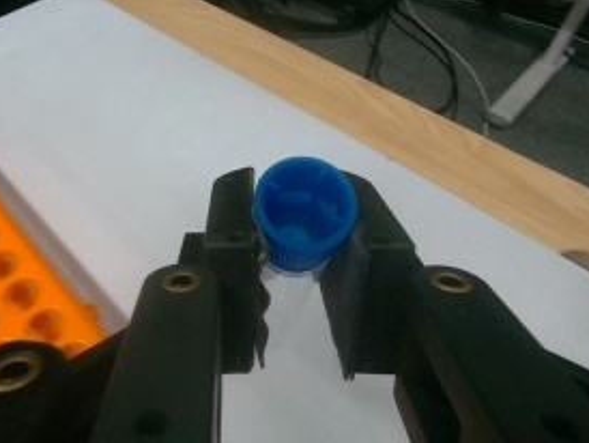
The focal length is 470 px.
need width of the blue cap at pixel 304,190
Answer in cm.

Probably around 1.8cm.

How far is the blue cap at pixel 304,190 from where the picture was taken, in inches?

Close to 3.7in.

